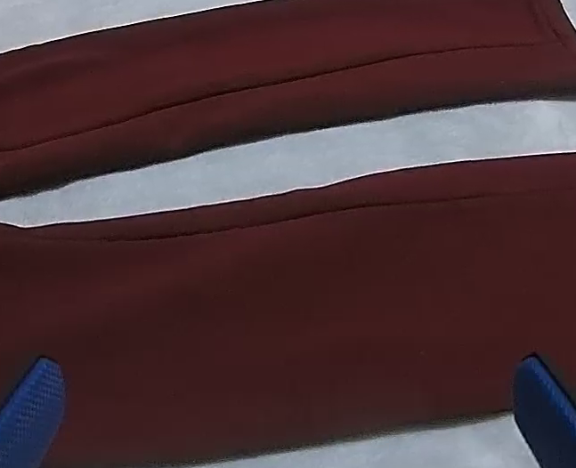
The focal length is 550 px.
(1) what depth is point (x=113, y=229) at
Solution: Approximately 28.0 centimeters
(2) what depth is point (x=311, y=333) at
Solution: Approximately 23.8 centimeters
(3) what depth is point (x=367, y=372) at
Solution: Approximately 22.7 centimeters
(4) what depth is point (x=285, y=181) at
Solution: Approximately 30.2 centimeters
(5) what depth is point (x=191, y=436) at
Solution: Approximately 22.0 centimeters
